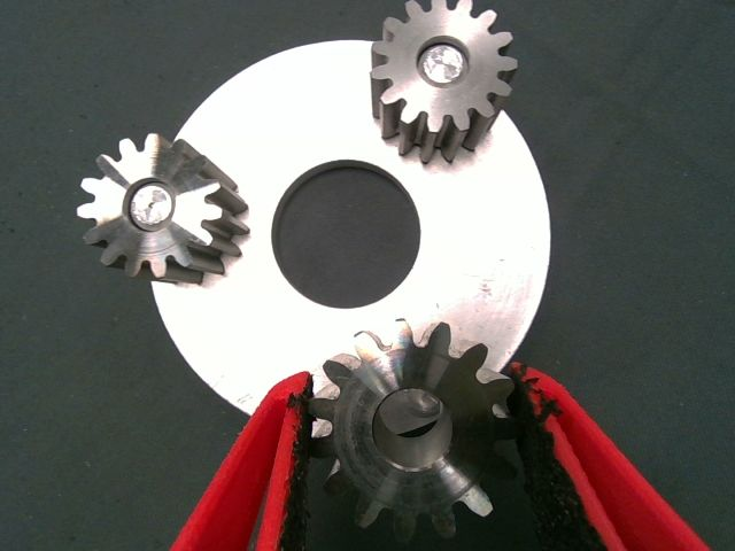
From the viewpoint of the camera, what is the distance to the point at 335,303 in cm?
15.7

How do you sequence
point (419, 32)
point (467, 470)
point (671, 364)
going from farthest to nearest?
point (671, 364), point (419, 32), point (467, 470)

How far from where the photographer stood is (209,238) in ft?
0.416

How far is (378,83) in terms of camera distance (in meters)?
0.131

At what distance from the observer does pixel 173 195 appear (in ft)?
0.423

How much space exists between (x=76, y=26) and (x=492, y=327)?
194mm

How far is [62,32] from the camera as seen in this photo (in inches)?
6.67

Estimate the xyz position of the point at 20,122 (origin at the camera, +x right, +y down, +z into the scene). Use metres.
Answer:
(-0.135, -0.056, 0.167)

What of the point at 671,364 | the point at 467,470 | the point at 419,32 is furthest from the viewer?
the point at 671,364

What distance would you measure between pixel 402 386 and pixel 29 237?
0.159 m

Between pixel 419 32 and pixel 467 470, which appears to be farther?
pixel 419 32

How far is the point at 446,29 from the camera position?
0.129 m

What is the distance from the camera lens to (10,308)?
161 mm

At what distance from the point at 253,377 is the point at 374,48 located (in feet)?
0.367

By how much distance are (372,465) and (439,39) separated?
0.117 meters

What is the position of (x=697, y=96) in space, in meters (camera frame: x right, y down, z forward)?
(0.119, -0.064, 0.161)

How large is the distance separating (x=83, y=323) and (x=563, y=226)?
17.8cm

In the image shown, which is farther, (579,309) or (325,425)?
(579,309)

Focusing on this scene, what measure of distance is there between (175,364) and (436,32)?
0.140 meters

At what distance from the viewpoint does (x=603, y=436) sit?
71 mm

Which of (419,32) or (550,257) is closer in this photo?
(419,32)

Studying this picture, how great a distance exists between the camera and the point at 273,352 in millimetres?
151

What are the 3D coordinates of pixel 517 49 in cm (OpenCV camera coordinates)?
(5.4, -8.2, 16.4)
